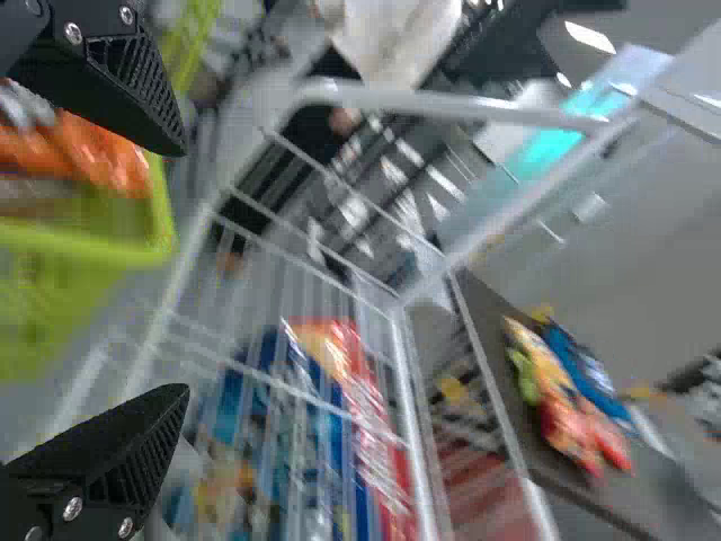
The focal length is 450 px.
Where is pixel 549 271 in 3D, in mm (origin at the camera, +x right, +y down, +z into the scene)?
(762, 13, 1840)

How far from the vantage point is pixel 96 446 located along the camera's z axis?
11.3cm

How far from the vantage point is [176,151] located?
15.5cm

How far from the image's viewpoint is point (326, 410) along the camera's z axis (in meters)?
0.40

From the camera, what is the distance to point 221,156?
2.39 meters

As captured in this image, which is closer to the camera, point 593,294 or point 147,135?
point 147,135

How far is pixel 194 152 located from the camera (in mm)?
2221

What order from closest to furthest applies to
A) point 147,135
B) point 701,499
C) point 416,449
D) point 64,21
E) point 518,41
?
point 64,21, point 147,135, point 416,449, point 518,41, point 701,499

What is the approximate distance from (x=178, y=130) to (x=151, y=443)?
101 millimetres

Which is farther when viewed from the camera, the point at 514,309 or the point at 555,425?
the point at 514,309

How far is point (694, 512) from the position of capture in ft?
12.95

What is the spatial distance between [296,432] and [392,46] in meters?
1.42

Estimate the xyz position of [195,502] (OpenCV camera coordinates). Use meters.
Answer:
(-0.152, 0.210, 0.394)

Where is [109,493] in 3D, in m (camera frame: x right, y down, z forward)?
(-0.065, 0.057, 0.112)

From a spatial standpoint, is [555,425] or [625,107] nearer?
[625,107]

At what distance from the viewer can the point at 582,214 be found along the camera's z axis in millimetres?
1845

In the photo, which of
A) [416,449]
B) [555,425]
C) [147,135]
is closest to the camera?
[147,135]

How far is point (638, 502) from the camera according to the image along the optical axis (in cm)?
119.9

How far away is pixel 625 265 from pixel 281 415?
5.236 ft

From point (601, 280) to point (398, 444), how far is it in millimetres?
1516

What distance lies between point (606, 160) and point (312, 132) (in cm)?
124.4

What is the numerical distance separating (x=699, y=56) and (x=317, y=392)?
1.451 ft

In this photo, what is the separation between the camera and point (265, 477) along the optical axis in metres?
0.38
